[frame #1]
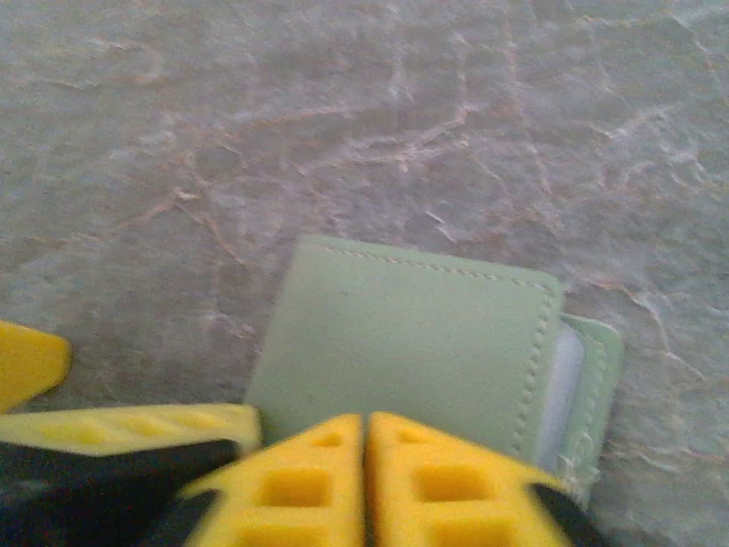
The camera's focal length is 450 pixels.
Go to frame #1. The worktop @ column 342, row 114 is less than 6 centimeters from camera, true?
no
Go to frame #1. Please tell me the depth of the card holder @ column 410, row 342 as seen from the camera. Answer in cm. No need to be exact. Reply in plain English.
Along the camera's viewing axis, the card holder @ column 410, row 342 is 10 centimeters out.
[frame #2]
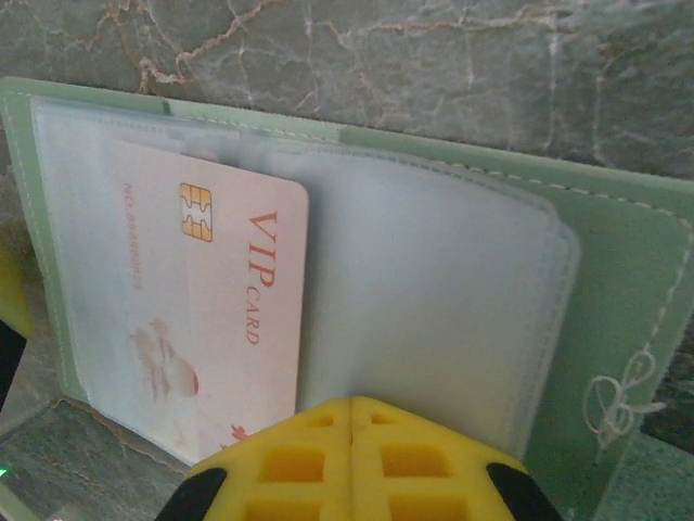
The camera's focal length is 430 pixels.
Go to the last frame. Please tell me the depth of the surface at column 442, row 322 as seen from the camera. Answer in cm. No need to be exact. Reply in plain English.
The surface at column 442, row 322 is at a depth of 8 centimeters.
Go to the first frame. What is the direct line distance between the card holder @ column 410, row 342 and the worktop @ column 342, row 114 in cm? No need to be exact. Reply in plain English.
The estimated distance from the worktop @ column 342, row 114 to the card holder @ column 410, row 342 is 7 centimeters.
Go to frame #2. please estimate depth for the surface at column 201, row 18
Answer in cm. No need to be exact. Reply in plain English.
The camera sees the surface at column 201, row 18 at a depth of 9 centimeters.
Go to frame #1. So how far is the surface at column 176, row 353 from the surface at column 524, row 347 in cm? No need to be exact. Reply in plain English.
Going straight from the surface at column 176, row 353 to the surface at column 524, row 347 covers 9 centimeters.
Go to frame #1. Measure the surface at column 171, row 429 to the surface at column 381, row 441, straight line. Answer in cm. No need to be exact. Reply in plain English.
The 3D distance between the surface at column 171, row 429 and the surface at column 381, row 441 comes to 4 centimeters.
